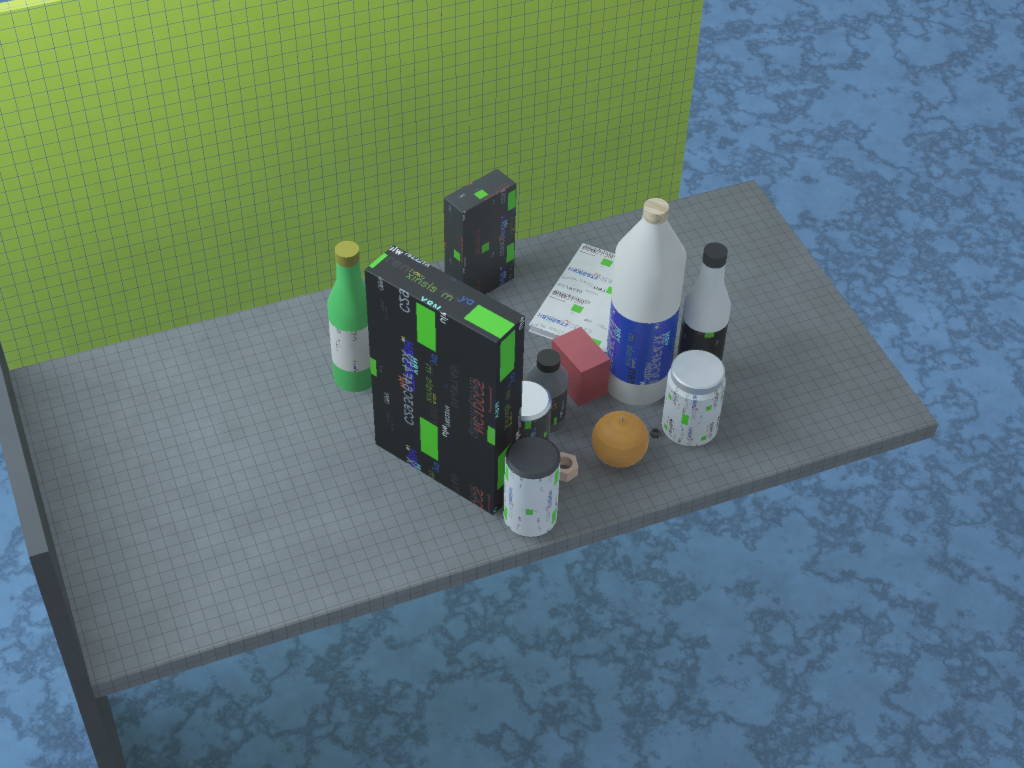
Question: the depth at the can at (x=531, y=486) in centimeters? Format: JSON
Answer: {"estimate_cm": 195}

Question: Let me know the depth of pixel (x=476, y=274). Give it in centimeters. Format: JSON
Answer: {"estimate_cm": 227}

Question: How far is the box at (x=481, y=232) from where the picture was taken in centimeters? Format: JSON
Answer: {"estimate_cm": 222}

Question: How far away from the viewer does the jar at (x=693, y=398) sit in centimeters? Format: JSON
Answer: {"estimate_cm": 206}

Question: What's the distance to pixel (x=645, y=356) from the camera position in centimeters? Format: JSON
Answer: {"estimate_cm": 211}

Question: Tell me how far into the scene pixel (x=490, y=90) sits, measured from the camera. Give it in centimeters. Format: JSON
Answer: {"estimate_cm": 248}

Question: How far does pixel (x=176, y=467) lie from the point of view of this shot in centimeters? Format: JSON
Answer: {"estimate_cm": 209}

